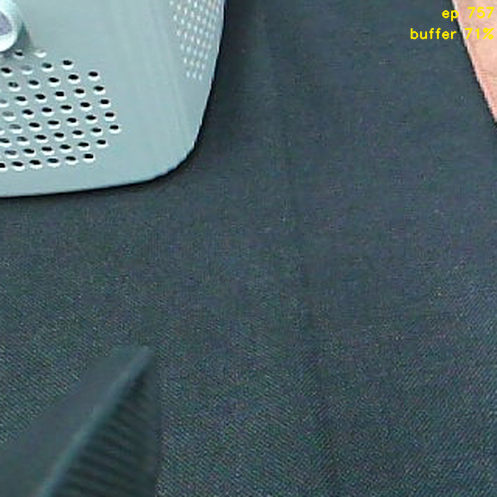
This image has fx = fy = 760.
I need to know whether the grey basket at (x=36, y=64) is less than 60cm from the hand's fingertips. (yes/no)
Yes.

